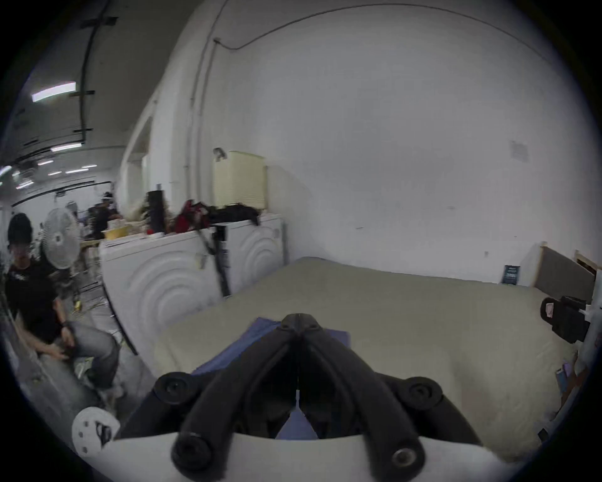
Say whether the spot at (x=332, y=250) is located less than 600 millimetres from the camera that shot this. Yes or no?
no
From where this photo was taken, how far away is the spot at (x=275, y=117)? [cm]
approximately 134 centimetres
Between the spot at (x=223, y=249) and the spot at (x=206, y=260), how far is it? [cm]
approximately 15 centimetres
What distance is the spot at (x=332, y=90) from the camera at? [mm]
approximately 1065 millimetres
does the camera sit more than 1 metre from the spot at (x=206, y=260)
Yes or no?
no
